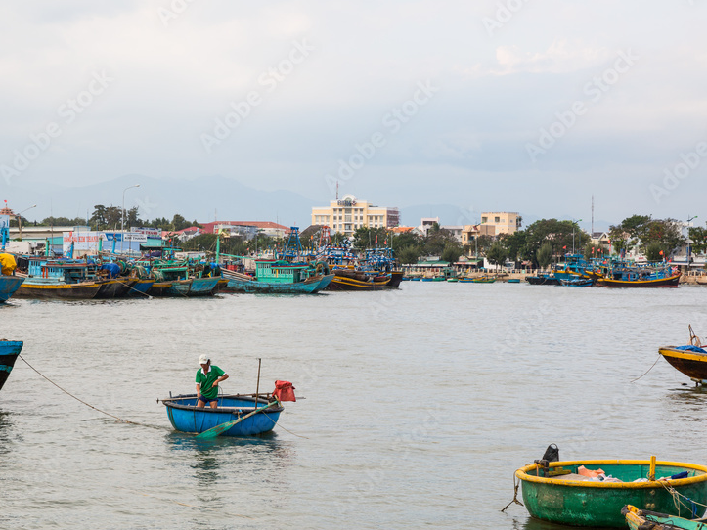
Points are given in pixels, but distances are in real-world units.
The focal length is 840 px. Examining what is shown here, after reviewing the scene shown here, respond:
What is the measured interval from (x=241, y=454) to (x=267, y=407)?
4.51 ft

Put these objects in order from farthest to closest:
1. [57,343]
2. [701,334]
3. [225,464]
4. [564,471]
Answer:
[701,334] > [57,343] > [225,464] > [564,471]

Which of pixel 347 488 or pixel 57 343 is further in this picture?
pixel 57 343

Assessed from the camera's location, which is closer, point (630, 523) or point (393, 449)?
point (630, 523)

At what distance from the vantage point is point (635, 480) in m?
13.2

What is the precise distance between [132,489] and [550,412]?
43.7ft

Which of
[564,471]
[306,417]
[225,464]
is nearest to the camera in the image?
[564,471]

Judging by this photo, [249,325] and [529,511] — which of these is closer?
[529,511]

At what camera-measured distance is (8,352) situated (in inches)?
817

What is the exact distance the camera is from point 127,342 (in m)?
41.8

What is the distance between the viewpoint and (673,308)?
8132 cm

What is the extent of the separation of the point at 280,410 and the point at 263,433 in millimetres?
792

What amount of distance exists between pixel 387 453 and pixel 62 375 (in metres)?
15.8

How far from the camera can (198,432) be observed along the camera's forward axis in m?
18.9

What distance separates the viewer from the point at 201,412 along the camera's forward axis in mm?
18578

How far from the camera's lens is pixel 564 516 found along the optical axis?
13.1 m

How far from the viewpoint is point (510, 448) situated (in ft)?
63.4

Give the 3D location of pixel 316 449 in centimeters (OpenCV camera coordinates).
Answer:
(-83, 412, 1873)

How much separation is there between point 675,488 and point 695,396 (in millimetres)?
15860

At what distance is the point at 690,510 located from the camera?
12.4 meters

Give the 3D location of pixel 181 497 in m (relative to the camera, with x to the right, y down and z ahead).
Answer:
(-3.06, 4.13, 14.79)

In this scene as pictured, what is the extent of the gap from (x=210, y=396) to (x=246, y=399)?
969 millimetres

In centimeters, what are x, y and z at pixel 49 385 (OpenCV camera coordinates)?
(-995, 395, 2704)
